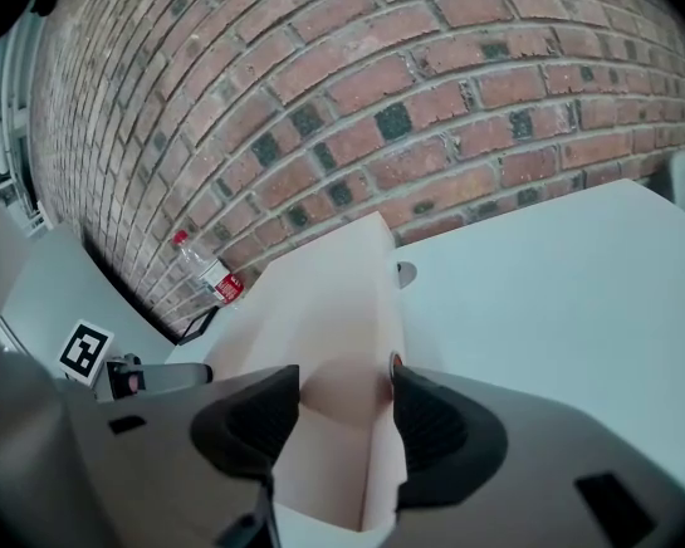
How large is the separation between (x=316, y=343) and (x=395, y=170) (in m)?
0.246

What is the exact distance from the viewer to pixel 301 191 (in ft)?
0.931

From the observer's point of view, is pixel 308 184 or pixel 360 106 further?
pixel 308 184

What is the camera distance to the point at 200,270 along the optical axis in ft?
1.164

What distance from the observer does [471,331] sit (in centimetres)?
14.8

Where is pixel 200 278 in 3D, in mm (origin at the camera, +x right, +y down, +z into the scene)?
(-310, 9, 359)

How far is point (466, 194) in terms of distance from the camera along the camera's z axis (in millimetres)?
240

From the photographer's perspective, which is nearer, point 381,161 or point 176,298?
point 381,161

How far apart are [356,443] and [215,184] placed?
40.5 centimetres

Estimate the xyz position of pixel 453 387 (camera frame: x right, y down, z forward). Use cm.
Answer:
(4.4, 4.6, 6.3)

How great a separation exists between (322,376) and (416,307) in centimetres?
13.8

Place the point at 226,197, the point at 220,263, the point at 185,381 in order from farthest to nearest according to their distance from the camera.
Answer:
the point at 220,263 → the point at 226,197 → the point at 185,381

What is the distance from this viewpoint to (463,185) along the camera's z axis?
9.22 inches

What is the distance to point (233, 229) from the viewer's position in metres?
0.348

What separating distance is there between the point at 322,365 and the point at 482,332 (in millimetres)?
141

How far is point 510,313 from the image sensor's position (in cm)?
13.7

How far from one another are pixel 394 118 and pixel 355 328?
0.255m

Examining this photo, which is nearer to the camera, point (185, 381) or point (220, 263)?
point (185, 381)

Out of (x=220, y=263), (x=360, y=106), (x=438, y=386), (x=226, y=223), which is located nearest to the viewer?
(x=438, y=386)

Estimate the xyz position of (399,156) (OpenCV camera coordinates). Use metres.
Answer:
(0.077, -0.161, 0.229)

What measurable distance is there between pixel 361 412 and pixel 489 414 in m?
0.058

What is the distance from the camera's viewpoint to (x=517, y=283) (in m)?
0.153

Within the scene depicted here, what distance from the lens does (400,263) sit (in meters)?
0.268
